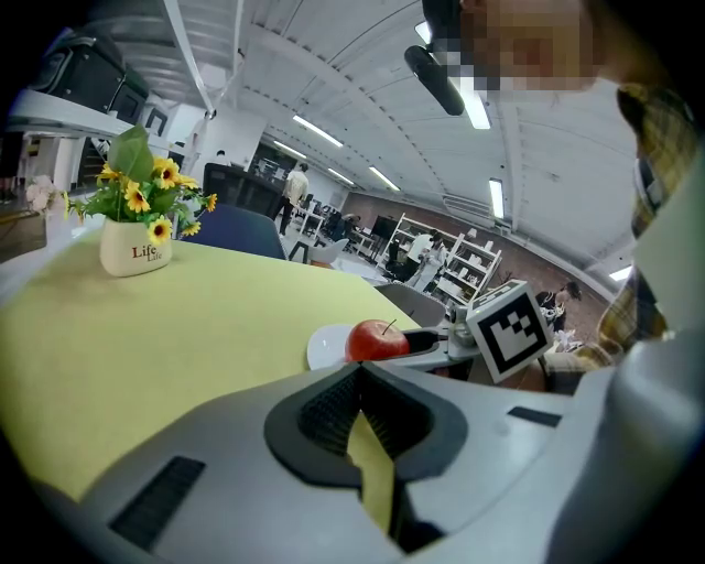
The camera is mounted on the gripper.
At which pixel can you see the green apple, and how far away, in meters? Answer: I can't spot any green apple.
